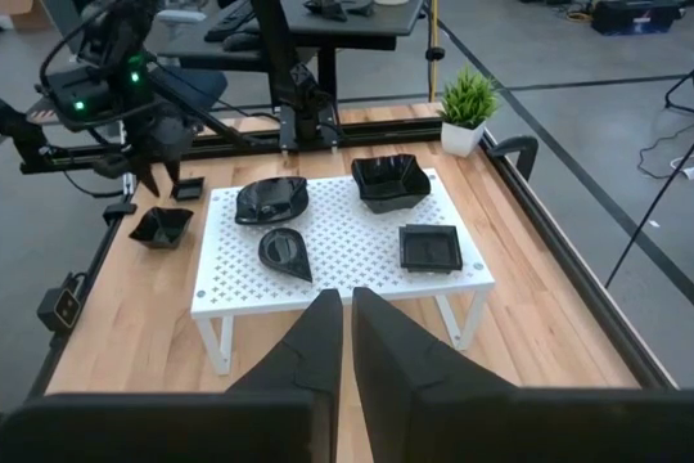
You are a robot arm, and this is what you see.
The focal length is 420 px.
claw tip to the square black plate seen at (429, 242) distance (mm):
371
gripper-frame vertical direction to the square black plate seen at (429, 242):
down
